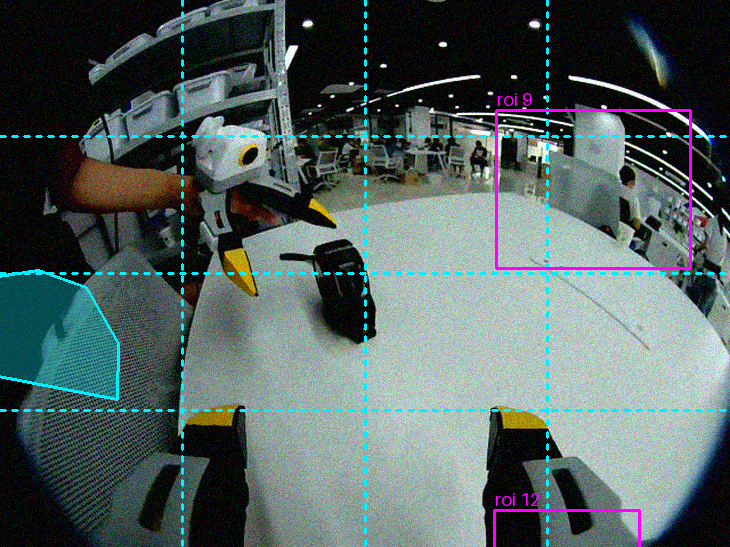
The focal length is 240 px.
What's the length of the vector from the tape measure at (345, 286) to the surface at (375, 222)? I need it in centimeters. They're about 34.8 centimetres apart.
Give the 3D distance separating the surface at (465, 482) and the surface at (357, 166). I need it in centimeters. Estimated: 557.8 centimetres.
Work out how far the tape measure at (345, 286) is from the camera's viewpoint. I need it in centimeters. About 23.5 centimetres.
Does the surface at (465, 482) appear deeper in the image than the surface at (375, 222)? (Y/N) N
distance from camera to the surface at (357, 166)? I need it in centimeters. Around 487.3 centimetres.
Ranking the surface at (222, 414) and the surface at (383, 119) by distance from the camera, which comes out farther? The surface at (383, 119) is deeper.
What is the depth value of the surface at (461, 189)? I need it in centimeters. That's 374.5 centimetres.
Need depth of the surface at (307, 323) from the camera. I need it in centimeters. 28.0 centimetres from the camera.
